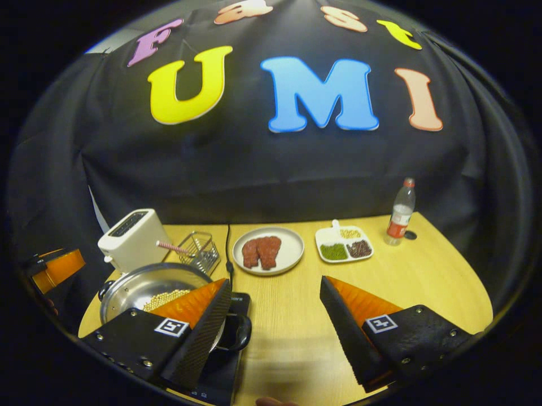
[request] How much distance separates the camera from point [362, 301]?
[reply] 0.089 metres.
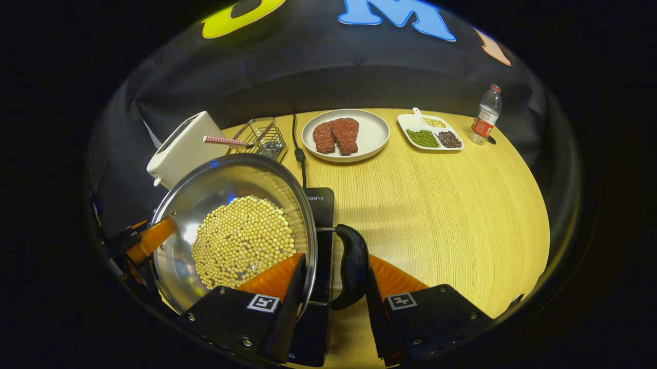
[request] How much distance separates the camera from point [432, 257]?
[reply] 0.214 metres.
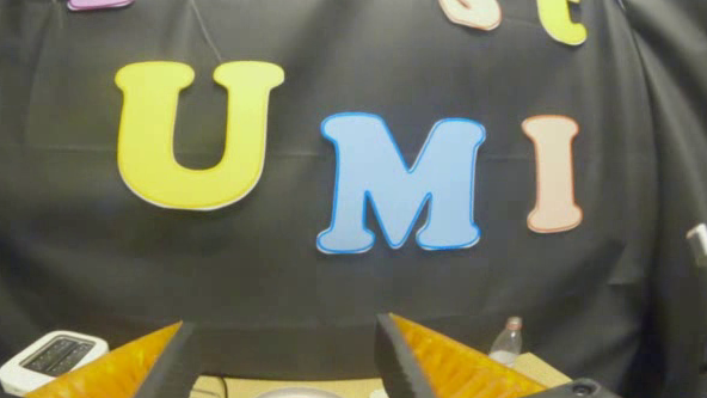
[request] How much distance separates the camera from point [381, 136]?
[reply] 0.789 metres.
